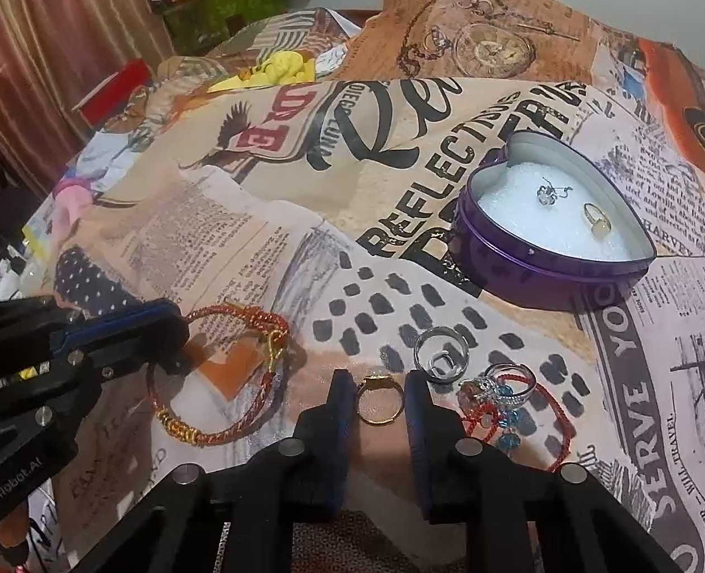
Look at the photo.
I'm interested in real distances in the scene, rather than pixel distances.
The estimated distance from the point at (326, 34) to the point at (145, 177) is 0.773 m.
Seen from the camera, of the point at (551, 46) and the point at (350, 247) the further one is the point at (551, 46).
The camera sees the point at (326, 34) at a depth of 0.763 m.
